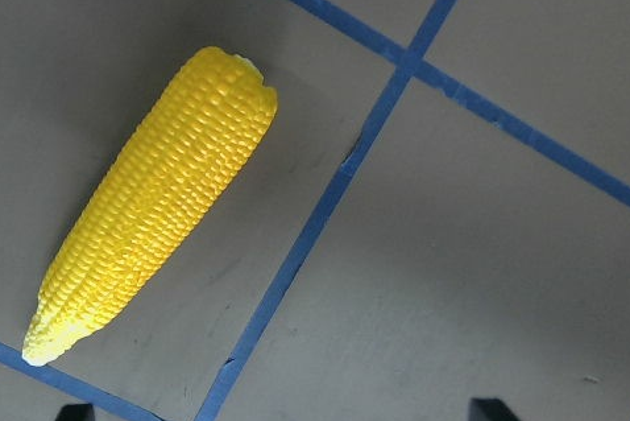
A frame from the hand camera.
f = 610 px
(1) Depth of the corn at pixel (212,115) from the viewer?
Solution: about 0.270m
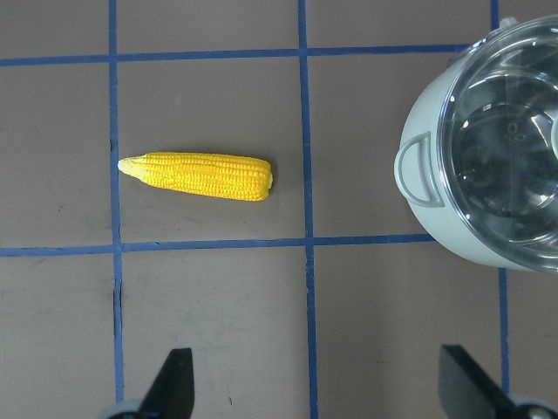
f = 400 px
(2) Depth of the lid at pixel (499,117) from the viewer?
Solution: about 0.457m
